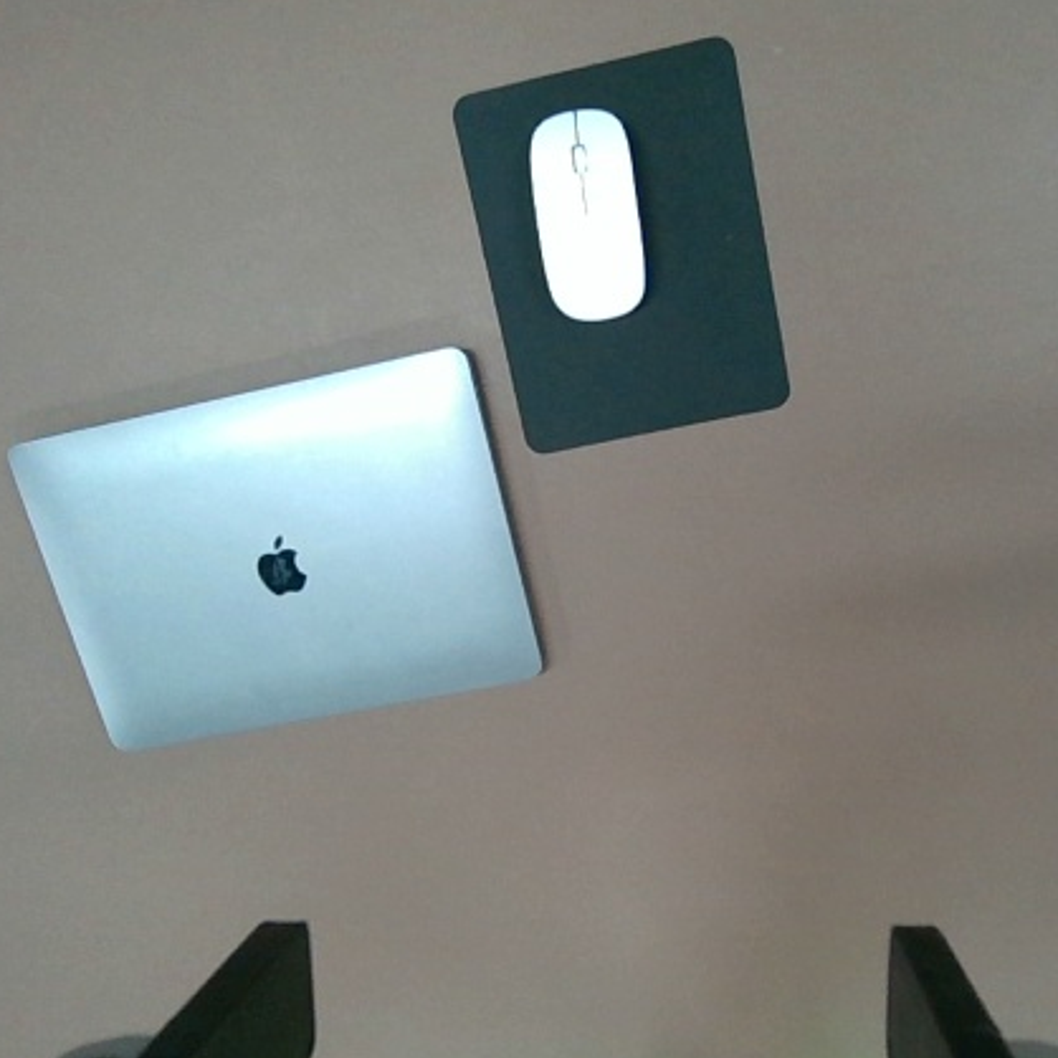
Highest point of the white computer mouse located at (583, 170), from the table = 20 millimetres
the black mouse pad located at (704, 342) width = 160 millimetres
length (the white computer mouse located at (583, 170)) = 115 millimetres
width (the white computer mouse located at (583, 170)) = 59 millimetres
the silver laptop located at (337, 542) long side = 304 millimetres
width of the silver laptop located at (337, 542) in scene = 212 millimetres
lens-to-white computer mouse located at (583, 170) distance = 550 millimetres
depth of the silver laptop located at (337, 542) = 621 millimetres
